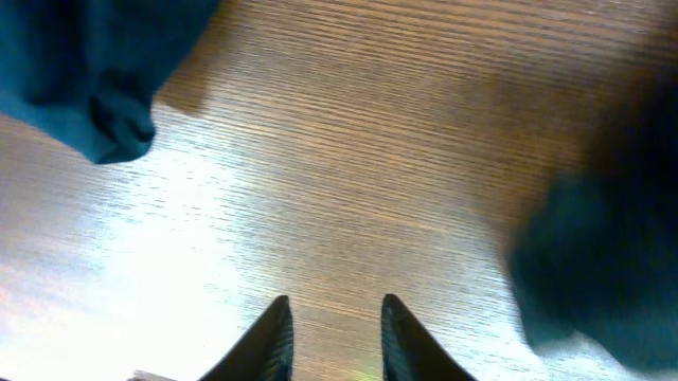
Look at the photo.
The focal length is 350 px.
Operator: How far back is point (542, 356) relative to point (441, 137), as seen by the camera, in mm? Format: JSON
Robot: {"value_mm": 45}
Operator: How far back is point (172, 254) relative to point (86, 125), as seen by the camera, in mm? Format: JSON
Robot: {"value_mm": 92}
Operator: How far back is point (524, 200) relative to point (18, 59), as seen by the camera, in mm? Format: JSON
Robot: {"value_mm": 54}
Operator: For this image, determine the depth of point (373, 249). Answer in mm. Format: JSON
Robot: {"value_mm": 174}
